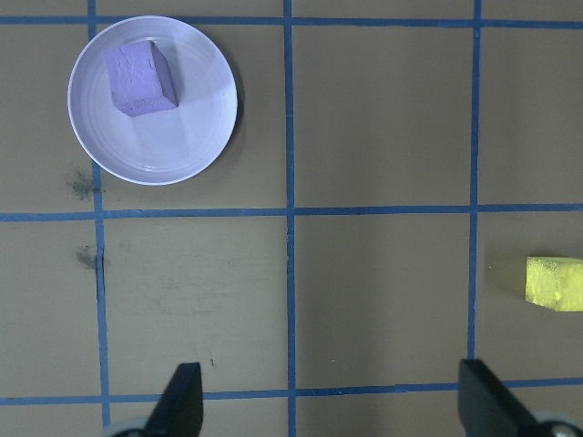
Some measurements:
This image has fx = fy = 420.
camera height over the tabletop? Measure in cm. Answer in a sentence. The camera is at 54 centimeters.
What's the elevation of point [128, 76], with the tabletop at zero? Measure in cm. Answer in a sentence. It's 6 centimeters up.
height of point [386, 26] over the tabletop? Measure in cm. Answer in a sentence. Its height is 0 centimeters.
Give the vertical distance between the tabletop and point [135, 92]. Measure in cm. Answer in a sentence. It's 6 centimeters up.
